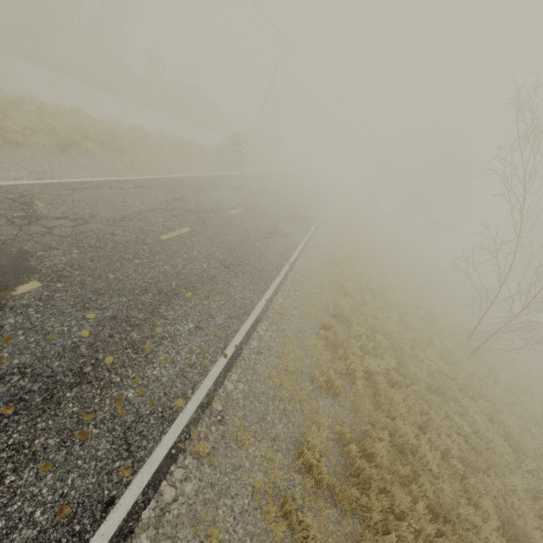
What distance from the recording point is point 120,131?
1475 cm

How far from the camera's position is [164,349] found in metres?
5.26

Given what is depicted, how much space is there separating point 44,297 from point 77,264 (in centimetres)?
116

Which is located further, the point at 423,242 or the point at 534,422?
the point at 423,242

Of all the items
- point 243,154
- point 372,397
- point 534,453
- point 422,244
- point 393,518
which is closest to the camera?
point 393,518

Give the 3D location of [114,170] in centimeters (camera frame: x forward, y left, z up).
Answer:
(1111, 641, 415)

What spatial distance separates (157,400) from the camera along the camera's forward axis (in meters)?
4.46

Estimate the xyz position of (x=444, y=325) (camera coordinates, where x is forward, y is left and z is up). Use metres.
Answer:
(14.76, -9.39, -2.93)

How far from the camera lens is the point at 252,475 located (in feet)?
14.6

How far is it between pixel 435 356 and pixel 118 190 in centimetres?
1384

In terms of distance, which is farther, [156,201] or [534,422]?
[534,422]

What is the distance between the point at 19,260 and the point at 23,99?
11282mm

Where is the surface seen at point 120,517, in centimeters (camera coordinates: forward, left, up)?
(323, 179, -292)

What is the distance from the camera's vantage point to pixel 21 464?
313cm

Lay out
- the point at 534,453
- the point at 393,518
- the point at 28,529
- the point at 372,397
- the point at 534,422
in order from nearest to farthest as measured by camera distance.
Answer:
the point at 28,529, the point at 393,518, the point at 372,397, the point at 534,453, the point at 534,422

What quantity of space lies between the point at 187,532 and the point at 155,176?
12.6m

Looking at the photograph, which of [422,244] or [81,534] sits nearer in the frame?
[81,534]

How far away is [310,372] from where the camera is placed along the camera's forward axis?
7113 millimetres

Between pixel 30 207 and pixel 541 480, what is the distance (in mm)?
15201

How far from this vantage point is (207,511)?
12.2 ft

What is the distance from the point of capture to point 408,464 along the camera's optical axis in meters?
6.45
